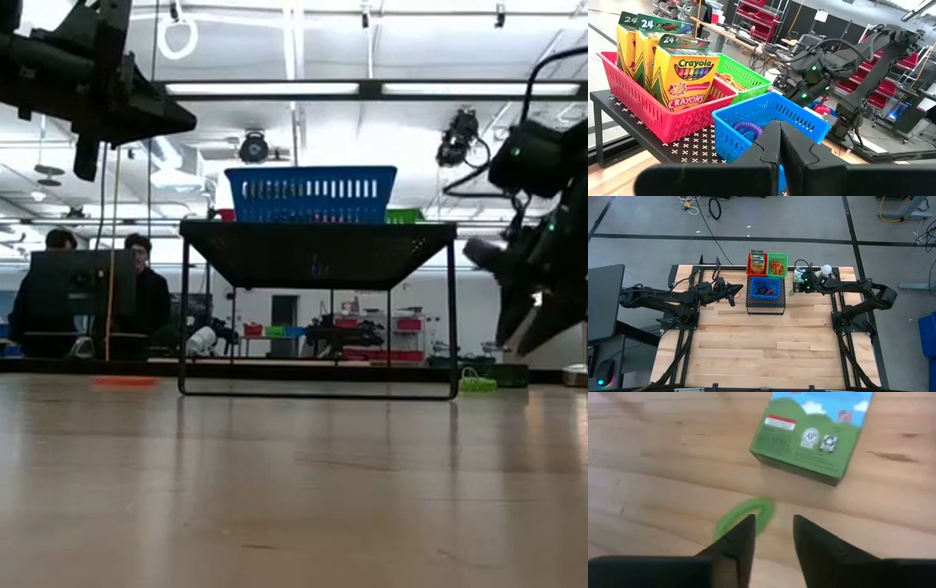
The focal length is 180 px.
1. Check which of the green-white card box at (809, 438) and the surface at (633, 425) is farther from the camera.
surface at (633, 425)
2. Tell me if the surface at (695, 497) is farther away than the surface at (914, 420).
yes
3. If I'm looking through this camera, how far away is the surface at (887, 503)? Answer in cm.
13.1
4. please estimate depth for the surface at (763, 445)
Answer in cm.
13.8
5. Depth order question: does the surface at (811, 577) come after the surface at (878, 554) going away from the camera?
no
6. Based on this photo, what's the distance between the green-white card box at (809, 438) and the surface at (633, 425)? Answer in cm.
22.9
7. Quick check: how far is the surface at (914, 420) from the surface at (811, 577)? Answer in cm.
14.5
